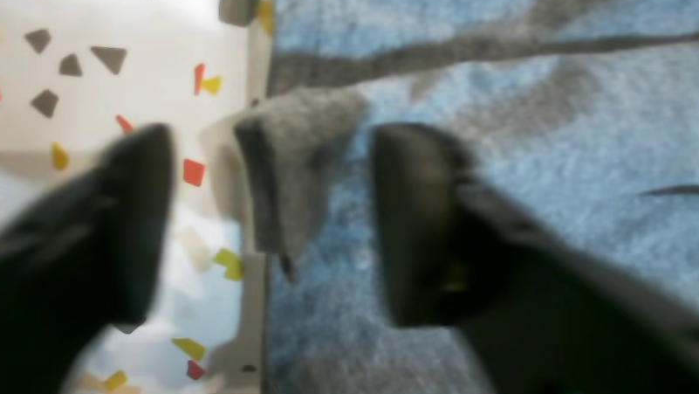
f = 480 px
point (616, 250) z distance from camera (inches): 6.9
point (147, 113) compared to point (177, 328), nearer: point (147, 113)
point (530, 68) distance from viewpoint (inches): 6.3
